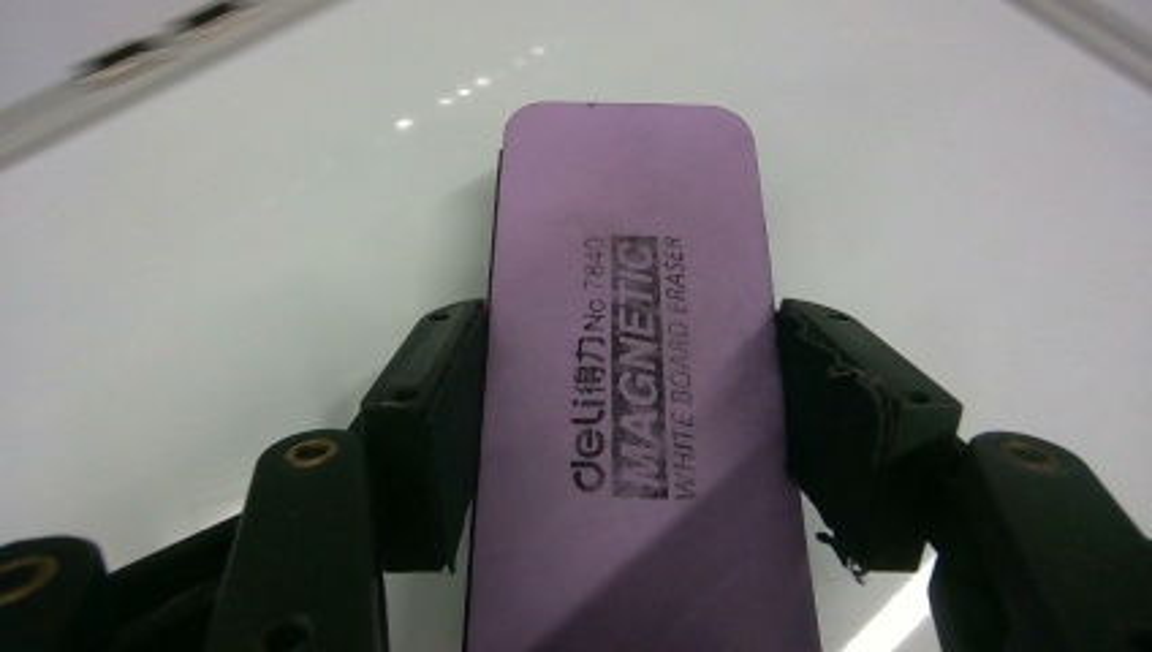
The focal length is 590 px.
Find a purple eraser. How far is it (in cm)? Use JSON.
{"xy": [642, 555], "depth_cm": 7.9}
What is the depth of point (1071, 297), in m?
0.139
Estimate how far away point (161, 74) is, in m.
0.158
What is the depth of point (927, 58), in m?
0.168
